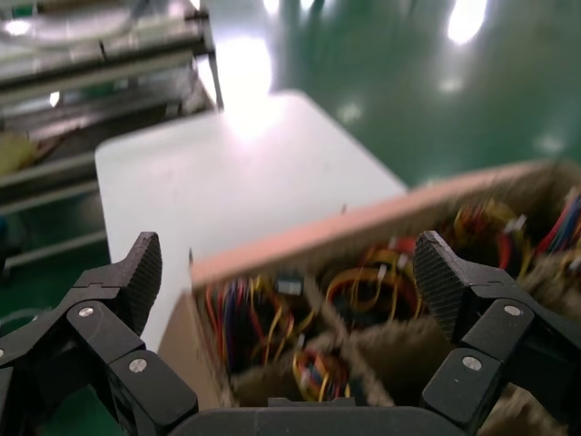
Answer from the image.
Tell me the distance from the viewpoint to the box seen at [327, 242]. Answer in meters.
0.353 m

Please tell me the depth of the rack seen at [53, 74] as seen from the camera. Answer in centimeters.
113.2 cm

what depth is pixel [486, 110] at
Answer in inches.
84.2 in

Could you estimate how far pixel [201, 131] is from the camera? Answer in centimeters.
101.5 cm

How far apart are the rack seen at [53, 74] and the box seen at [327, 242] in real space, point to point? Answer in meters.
1.169 m

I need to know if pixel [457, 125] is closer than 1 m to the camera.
No

